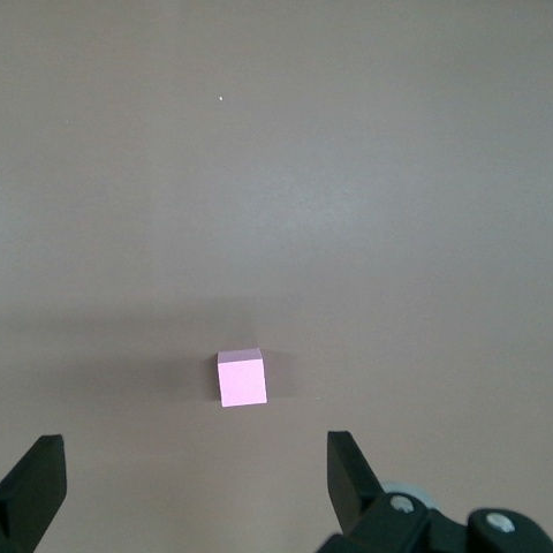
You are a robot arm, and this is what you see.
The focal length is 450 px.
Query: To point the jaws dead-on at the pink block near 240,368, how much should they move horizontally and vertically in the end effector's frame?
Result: 3.3 cm to the right / 10.8 cm down
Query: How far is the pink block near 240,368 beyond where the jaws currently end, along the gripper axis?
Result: 41.8 cm
